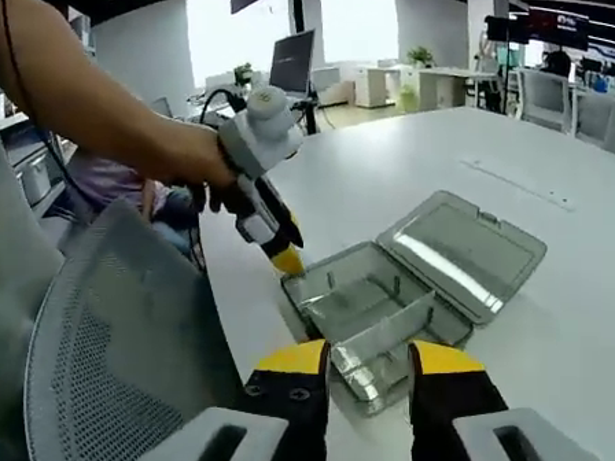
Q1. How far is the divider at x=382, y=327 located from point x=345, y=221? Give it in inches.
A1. 9.7 inches.

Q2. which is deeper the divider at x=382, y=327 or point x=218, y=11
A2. Point x=218, y=11.

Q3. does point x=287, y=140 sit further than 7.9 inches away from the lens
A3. Yes.

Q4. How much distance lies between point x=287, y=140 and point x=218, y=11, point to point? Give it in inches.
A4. 160.0 inches.

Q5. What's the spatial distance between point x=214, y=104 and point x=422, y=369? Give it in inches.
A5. 103.3 inches.

